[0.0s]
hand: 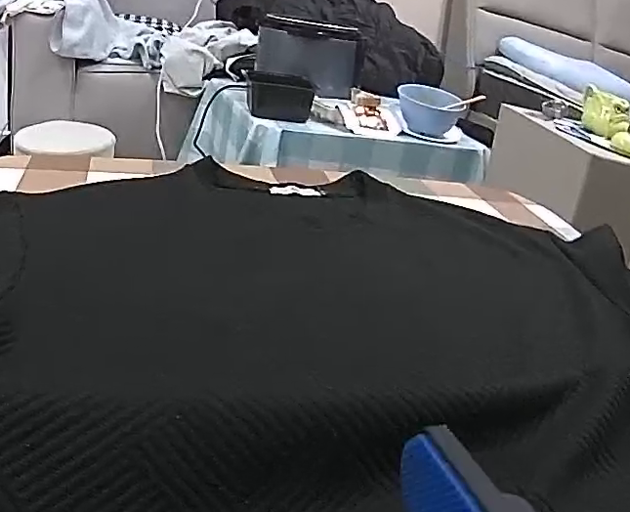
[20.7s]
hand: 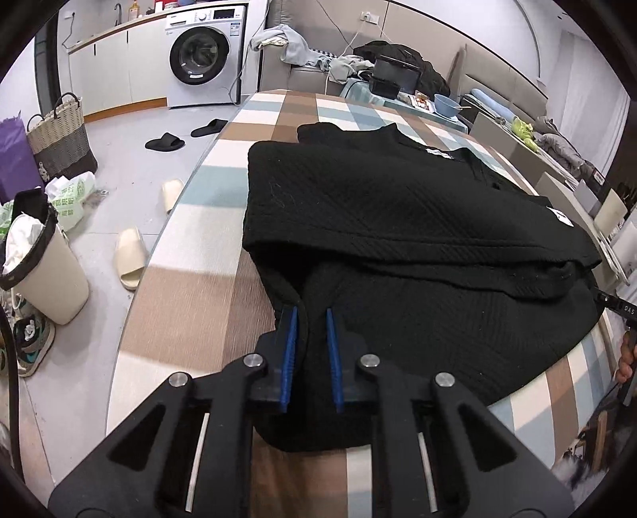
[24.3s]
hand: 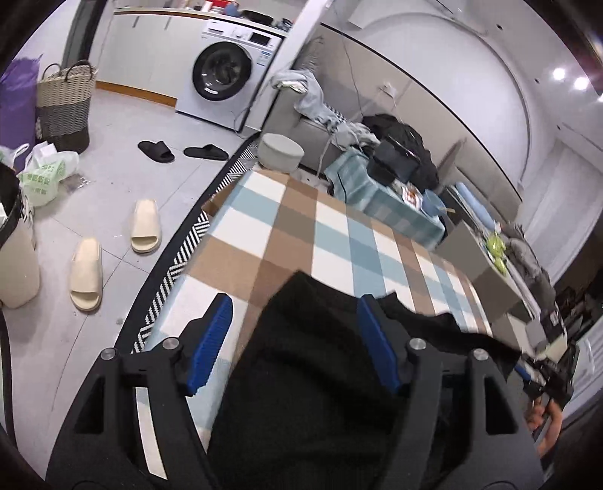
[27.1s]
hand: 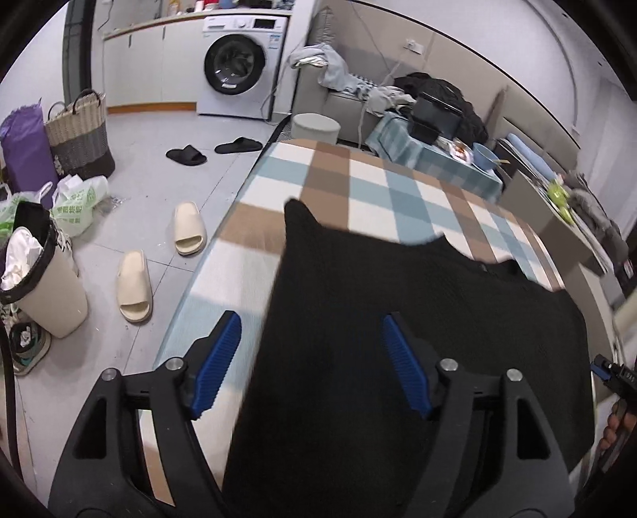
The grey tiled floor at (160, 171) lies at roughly 117 cm from the camera.
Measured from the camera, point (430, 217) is 38 cm away.
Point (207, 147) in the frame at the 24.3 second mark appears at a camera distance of 144 cm.
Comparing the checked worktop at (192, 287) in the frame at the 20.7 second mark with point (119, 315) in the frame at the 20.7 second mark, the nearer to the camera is the checked worktop at (192, 287) in the frame at the 20.7 second mark.
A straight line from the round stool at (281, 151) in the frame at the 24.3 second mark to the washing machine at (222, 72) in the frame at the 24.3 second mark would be 100 cm long.
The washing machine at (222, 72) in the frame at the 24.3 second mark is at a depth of 155 cm.
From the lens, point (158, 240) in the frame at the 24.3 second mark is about 79 cm away.
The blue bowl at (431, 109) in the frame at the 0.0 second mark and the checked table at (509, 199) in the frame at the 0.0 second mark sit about 74 cm from each other.
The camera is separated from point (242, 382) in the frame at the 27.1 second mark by 17 cm.
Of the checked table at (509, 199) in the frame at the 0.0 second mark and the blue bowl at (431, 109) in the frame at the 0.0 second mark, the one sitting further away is the blue bowl.
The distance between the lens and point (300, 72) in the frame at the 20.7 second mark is 146 cm.
